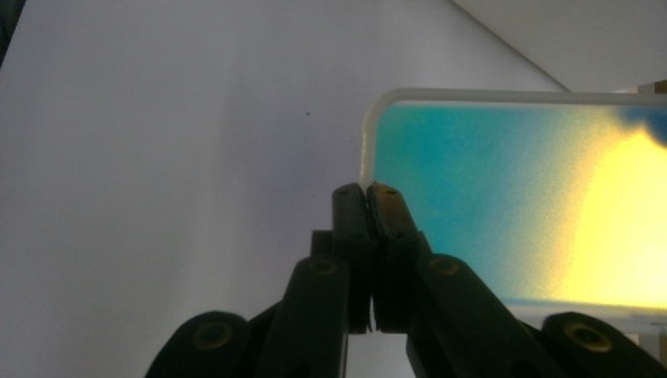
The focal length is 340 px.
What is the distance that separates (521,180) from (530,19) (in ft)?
0.672

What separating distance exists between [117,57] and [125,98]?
0.055ft

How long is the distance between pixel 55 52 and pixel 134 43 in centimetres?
2.7

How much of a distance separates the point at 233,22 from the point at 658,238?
18.7cm

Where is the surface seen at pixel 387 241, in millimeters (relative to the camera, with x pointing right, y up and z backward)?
(11, -11, -70)

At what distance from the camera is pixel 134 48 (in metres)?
0.140

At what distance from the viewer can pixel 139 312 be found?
13.6 centimetres

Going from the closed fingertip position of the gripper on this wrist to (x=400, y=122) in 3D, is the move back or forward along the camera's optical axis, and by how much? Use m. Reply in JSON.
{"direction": "back", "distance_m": 0.021}

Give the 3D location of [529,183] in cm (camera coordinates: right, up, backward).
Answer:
(5.8, 0.2, -10.0)

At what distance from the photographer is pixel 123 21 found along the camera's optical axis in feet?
0.455

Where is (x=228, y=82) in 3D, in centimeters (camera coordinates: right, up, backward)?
(-4.9, 4.9, -15.9)

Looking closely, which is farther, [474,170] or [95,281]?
[95,281]

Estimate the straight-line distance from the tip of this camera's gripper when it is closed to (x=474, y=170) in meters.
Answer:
0.037

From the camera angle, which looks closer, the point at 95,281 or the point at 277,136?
the point at 95,281

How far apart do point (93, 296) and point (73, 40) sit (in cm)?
9.8

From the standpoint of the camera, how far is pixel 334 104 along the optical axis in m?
0.189

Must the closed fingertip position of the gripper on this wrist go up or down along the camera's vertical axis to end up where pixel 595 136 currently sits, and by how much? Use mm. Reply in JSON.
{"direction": "up", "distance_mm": 22}

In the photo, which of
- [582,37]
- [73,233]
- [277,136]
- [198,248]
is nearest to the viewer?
[73,233]

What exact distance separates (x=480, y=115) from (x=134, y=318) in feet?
0.476

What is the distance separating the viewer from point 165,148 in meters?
0.144

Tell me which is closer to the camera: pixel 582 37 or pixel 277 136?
pixel 277 136

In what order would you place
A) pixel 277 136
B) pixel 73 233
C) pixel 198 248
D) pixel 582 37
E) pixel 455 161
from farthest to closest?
pixel 582 37, pixel 277 136, pixel 198 248, pixel 73 233, pixel 455 161

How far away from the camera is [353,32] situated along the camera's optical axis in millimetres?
198

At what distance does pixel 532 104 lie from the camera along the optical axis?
0.094 metres

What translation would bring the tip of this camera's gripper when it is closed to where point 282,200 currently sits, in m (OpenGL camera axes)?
(-0.034, 0.001, -0.057)

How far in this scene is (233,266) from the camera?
156mm

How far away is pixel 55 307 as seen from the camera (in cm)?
12.3
